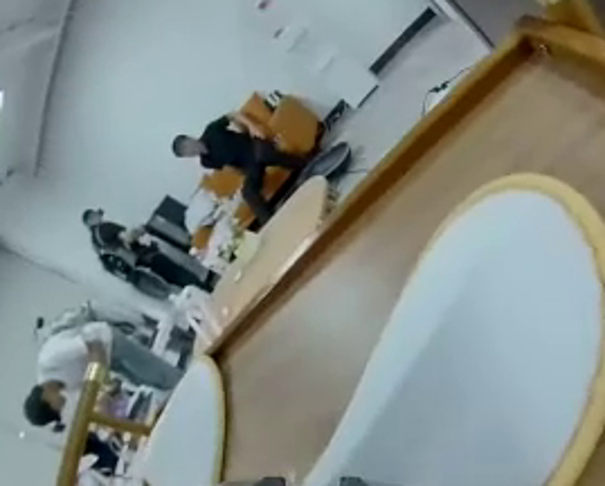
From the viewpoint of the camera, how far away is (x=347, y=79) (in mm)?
2684

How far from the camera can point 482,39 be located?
0.501 meters

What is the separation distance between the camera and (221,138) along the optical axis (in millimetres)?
2675

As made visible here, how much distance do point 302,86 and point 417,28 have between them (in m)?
1.081

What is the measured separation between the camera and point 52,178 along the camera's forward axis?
3739 mm

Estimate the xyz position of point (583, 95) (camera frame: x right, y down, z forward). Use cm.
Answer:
(12.3, -7.2, 12.5)

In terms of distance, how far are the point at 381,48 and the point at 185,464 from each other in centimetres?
318.2

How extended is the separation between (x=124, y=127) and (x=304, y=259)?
376.9cm

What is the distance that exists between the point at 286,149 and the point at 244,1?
128.5 centimetres

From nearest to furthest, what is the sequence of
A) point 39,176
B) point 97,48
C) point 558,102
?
1. point 558,102
2. point 97,48
3. point 39,176

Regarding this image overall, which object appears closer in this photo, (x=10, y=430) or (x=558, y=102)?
(x=558, y=102)

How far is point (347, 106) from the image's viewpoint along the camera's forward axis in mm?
3065

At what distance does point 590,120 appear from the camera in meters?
0.118

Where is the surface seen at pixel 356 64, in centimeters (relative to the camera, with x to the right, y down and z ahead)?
(40.9, -142.0, 261.0)

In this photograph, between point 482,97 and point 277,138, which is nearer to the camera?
point 482,97

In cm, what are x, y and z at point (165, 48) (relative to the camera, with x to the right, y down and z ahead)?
(-119.6, -175.9, 283.0)

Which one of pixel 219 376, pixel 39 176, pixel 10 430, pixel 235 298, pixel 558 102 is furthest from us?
pixel 39 176

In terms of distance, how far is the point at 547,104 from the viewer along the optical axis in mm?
143

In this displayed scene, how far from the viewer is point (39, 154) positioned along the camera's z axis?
11.493ft

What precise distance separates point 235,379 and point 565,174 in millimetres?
309

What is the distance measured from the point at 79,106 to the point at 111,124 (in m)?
0.385

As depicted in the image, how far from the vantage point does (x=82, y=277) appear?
11.041ft
